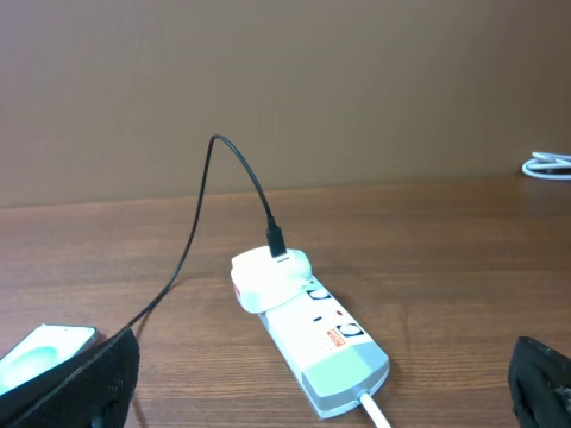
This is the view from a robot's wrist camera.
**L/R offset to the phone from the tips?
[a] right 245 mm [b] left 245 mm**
b

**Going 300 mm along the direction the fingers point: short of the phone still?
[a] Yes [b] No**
b

